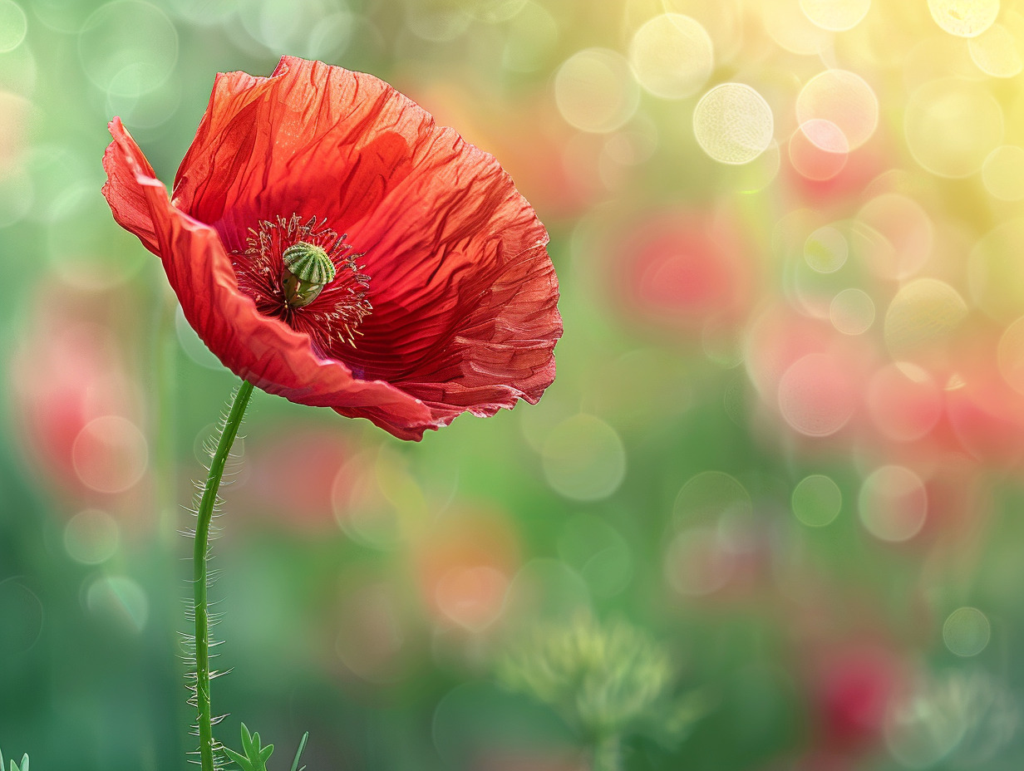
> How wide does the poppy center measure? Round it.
~3cm
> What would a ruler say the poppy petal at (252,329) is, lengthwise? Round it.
~6cm
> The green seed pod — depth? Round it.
~24cm
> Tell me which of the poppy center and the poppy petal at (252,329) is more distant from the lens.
The poppy center
